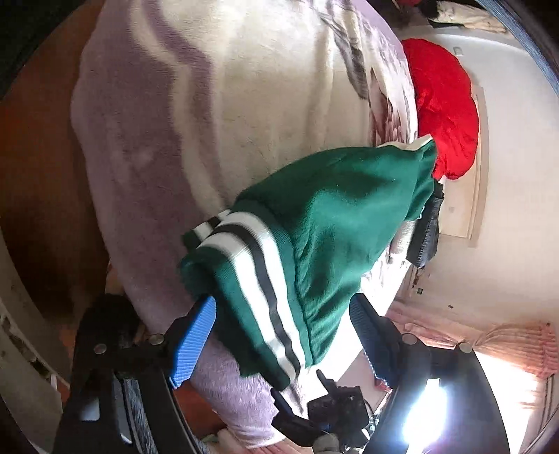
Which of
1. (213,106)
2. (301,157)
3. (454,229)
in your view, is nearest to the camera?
(213,106)

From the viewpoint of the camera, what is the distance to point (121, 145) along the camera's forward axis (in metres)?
0.120

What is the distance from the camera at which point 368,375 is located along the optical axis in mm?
1398

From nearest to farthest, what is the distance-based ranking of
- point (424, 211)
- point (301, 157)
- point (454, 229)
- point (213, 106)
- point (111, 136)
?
point (111, 136) → point (213, 106) → point (301, 157) → point (424, 211) → point (454, 229)

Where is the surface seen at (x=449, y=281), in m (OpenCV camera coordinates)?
(1.889, 0.502, 1.839)

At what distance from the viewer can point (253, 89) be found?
180 mm

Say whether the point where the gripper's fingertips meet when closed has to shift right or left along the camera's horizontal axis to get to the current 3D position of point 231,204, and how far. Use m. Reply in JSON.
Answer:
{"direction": "left", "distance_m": 0.048}

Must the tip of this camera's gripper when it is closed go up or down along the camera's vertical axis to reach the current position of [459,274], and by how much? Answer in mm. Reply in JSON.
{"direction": "down", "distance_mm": 381}

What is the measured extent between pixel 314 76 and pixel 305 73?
2.2 centimetres

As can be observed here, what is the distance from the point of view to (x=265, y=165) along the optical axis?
21.6 centimetres

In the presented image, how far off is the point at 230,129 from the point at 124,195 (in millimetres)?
110

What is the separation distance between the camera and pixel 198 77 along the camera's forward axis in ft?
0.462

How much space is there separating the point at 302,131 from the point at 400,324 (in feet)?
6.547

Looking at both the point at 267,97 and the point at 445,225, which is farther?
the point at 445,225

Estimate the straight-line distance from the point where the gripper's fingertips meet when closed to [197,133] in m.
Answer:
0.149

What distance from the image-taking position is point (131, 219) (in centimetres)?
14.4

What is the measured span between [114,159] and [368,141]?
454 millimetres

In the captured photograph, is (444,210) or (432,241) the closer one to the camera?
(432,241)

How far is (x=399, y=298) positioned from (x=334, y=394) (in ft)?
7.339

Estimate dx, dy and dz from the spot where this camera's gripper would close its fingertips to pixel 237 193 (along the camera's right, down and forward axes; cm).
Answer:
(-4.3, -7.6, 7.2)

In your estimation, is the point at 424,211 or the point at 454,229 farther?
the point at 454,229

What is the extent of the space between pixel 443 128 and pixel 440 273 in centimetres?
169.3

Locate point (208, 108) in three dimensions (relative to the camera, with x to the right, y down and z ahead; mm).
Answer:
(-65, -114, 159)

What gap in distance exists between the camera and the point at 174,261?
180mm

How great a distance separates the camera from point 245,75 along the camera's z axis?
0.167 meters

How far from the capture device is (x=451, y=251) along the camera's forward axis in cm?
173.2

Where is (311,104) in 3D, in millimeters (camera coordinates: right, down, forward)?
(40, -176, 247)
